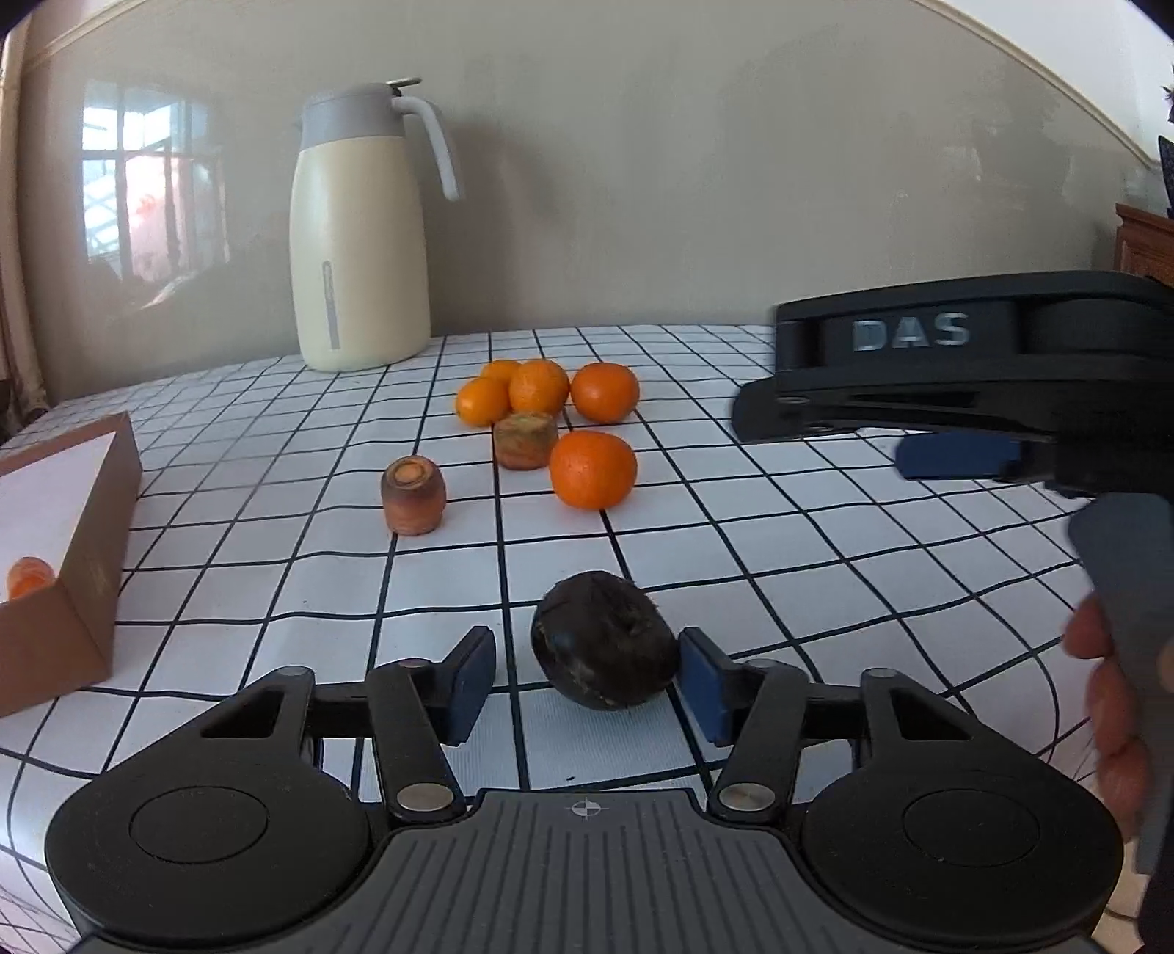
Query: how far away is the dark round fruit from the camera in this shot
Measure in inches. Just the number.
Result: 5.1
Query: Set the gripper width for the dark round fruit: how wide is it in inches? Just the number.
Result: 1.3
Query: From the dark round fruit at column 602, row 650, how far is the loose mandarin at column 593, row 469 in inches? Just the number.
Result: 4.6
